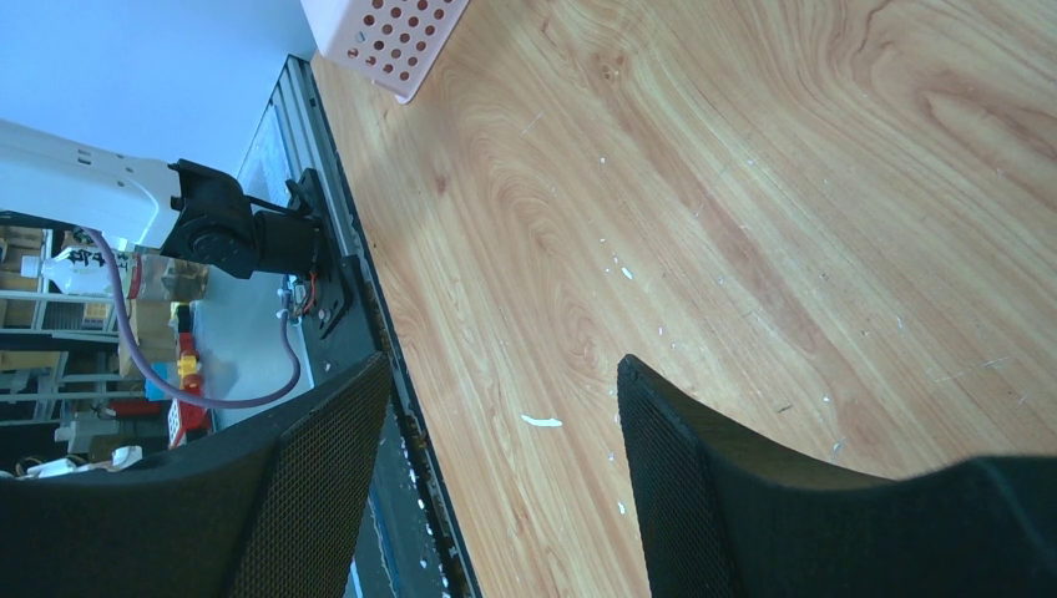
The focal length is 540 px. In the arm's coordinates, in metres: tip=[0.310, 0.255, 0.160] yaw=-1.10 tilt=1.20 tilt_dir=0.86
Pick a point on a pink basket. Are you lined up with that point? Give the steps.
Pink basket: at (379, 36)
Going straight down, the gripper lands at: (723, 377)
Gap right in the picture ≈ -0.240 m
Gap up in the picture ≈ 0.269 m
Picture right, in the arm's axes = (cos(yaw), sin(yaw)) = (cos(-1.10), sin(-1.10)) = (0.454, -0.891)
Picture up, in the arm's axes = (-sin(yaw), cos(yaw)) = (0.891, 0.454)
Move = gap right × picture right + gap up × picture up = -0.240 × (0.454, -0.891) + 0.269 × (0.891, 0.454) = (0.131, 0.336) m
New position = tip + move = (0.310, 0.255) + (0.131, 0.336) = (0.441, 0.591) m
Length of the move = √(0.131² + 0.336²) = 0.361 m
Lined up (within 0.02 m)? 0.361 ≥ 0.02, so no
